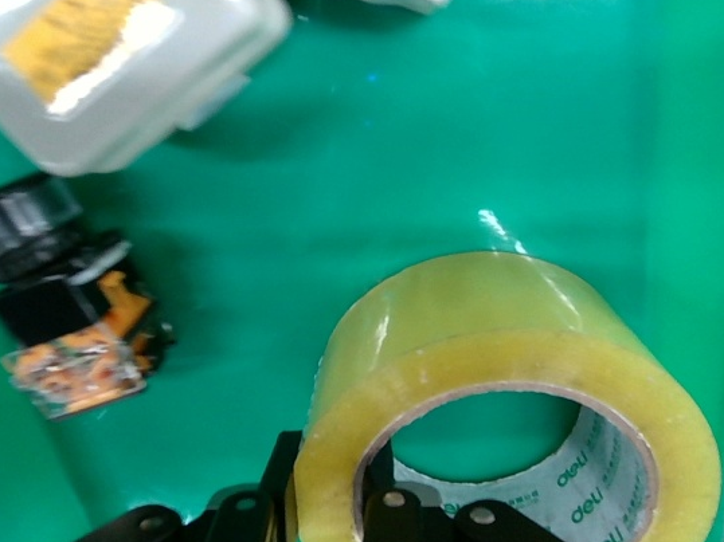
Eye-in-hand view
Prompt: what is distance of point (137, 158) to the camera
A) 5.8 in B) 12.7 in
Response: A)

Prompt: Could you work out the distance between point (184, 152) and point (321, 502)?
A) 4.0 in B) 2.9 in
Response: A)

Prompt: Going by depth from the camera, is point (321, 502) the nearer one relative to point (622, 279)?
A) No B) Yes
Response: B)

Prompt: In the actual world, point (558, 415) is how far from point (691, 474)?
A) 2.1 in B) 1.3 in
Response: A)

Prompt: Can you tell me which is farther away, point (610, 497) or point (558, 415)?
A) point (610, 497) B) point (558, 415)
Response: B)

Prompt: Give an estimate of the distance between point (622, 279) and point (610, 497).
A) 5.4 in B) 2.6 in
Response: B)

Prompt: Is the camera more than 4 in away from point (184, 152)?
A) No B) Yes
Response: B)

